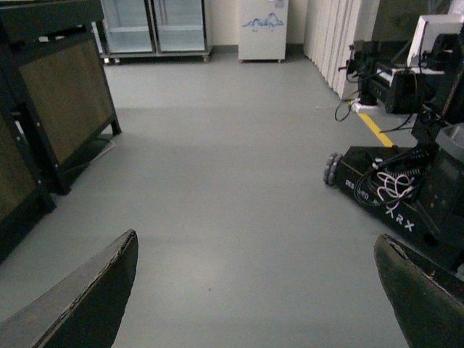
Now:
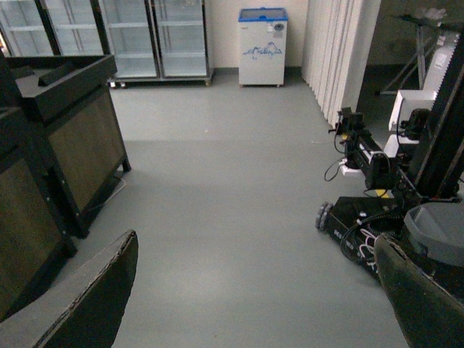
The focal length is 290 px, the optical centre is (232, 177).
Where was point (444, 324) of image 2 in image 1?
on the gripper
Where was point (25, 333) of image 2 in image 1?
on the gripper
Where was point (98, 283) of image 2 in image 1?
on the gripper
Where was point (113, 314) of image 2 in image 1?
on the gripper
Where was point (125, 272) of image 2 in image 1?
on the gripper
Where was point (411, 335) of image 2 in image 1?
on the gripper
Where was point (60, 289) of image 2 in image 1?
on the gripper
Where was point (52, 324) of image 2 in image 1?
on the gripper
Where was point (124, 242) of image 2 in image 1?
on the gripper
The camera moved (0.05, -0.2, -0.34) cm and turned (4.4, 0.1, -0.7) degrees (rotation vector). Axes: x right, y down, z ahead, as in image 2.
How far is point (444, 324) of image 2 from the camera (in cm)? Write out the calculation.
Same point in image 1: it moves with the camera, so can't triangulate
Depth ~ 7.1 cm
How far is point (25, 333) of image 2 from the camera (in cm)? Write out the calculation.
Same point in image 1: it moves with the camera, so can't triangulate
Depth ~ 5.8 cm
